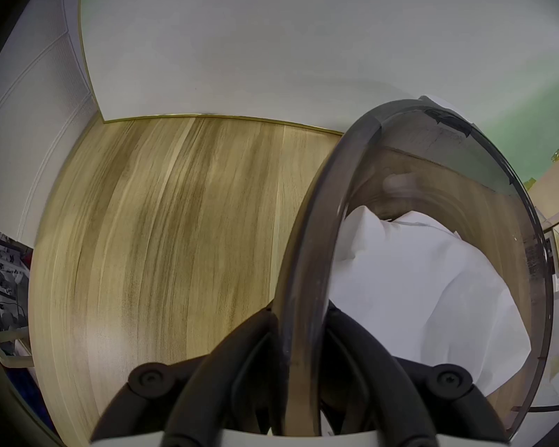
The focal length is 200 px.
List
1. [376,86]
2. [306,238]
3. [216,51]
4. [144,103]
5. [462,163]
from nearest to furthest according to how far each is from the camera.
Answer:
[306,238] < [462,163] < [216,51] < [376,86] < [144,103]

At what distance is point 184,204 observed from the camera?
21.7 cm

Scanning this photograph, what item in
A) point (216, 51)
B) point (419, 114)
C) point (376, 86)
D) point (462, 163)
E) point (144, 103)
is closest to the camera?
point (419, 114)

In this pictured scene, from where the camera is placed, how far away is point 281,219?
22.5 cm

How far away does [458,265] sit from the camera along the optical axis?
183mm

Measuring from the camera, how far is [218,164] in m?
0.24

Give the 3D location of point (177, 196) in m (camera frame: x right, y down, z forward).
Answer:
(-0.123, -0.031, 0.219)

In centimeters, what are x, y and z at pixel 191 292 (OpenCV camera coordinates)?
(-9.0, 7.0, 18.4)

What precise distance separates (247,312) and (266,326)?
12.4 centimetres

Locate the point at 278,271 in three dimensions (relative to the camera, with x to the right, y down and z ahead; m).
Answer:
(-0.001, 0.050, 0.204)

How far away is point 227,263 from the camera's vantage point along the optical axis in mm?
200

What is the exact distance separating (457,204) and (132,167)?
44.8 centimetres

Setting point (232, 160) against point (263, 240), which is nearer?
point (263, 240)

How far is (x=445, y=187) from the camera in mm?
179

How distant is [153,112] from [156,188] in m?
0.15

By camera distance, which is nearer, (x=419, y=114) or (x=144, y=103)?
(x=419, y=114)

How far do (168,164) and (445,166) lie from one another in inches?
13.14

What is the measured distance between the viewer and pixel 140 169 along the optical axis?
0.738 feet

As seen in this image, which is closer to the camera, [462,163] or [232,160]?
[462,163]

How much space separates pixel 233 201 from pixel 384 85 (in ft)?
0.84

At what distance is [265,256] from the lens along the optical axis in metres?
0.21

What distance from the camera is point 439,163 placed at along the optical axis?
0.15 m
